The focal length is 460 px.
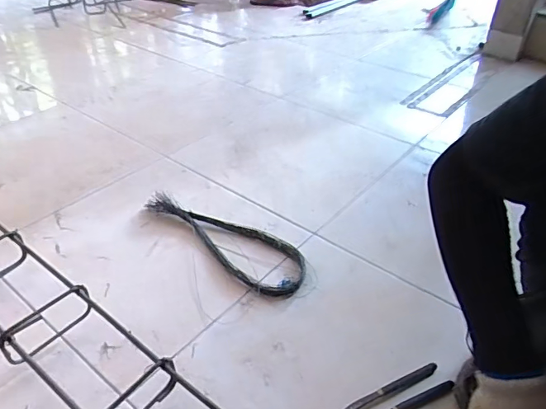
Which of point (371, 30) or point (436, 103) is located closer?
point (436, 103)

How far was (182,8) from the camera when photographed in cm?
201.2

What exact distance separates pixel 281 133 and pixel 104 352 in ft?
2.291

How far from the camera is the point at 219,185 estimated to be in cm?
108.5

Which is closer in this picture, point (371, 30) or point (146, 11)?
point (371, 30)

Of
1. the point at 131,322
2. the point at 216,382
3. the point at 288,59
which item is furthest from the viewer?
the point at 288,59

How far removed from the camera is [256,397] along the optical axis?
68.8 centimetres

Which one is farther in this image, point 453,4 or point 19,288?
point 453,4

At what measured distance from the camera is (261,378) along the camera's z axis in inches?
28.27

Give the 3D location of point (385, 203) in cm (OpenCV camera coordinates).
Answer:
(24.1, -0.3, 98.6)

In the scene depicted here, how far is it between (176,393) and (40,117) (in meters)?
0.941

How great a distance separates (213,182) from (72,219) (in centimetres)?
32.1

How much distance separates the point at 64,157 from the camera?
45.94 inches

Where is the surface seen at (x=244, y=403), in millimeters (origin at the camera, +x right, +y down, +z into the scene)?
(-43, 296, 682)

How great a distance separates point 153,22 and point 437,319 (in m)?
1.649

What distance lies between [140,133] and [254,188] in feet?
1.324

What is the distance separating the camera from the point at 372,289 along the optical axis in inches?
32.31

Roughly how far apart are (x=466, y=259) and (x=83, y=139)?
104.1 centimetres

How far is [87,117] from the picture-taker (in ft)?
4.328

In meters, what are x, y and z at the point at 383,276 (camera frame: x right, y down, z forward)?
(0.205, 0.134, 0.852)

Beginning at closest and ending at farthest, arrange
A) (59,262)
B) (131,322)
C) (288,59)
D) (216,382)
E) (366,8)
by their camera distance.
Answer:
(216,382) < (131,322) < (59,262) < (288,59) < (366,8)

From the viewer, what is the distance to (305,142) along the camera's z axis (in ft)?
3.886

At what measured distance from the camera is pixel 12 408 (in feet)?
2.200
